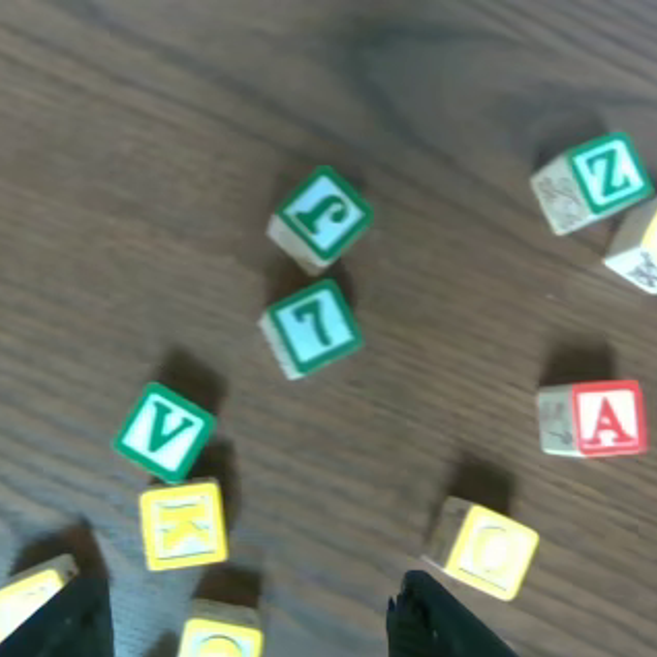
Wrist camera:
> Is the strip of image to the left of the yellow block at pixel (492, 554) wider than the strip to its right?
Yes
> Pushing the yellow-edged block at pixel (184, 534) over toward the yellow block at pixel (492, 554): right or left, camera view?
Right
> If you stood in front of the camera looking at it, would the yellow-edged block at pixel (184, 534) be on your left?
No
